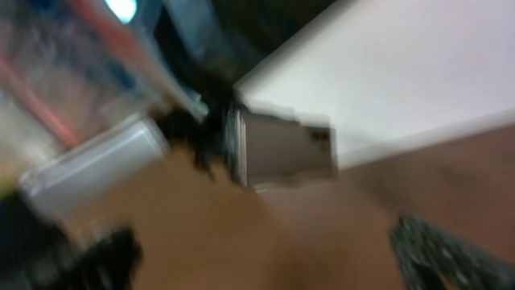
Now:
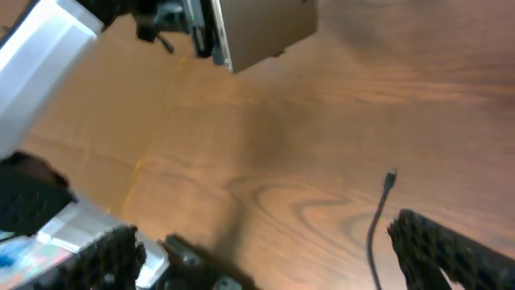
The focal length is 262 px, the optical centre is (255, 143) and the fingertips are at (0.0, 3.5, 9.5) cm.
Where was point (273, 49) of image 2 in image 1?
[284, 169]
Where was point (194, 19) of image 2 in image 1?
[230, 151]
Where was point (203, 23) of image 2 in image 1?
[233, 150]
